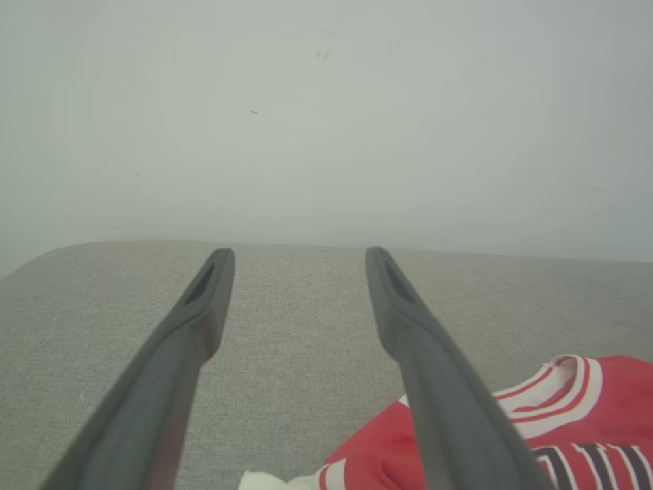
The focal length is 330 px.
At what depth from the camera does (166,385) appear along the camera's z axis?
63 millimetres

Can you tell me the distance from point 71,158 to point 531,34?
80.3 cm

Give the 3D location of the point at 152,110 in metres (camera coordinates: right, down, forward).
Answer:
(-0.291, -0.224, 0.532)

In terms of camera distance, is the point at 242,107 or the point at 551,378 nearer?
the point at 551,378

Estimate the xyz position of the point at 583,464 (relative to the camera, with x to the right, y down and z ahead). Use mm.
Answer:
(114, 98, 149)

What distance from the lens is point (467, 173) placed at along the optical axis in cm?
61.9

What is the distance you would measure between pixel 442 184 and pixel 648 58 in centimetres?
39.9

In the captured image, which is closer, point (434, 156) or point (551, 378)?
point (551, 378)

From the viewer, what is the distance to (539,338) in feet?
1.10

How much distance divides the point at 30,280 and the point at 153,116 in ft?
1.02

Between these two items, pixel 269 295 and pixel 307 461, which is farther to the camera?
pixel 269 295

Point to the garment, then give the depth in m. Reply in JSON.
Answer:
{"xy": [613, 416], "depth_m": 0.219}

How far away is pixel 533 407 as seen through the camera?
0.24m

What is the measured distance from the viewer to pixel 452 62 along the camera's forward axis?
0.53 m

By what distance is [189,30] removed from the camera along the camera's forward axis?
0.48m

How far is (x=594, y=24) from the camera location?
0.52 metres

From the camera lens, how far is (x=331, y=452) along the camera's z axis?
22.3 centimetres

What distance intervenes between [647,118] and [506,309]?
538 mm
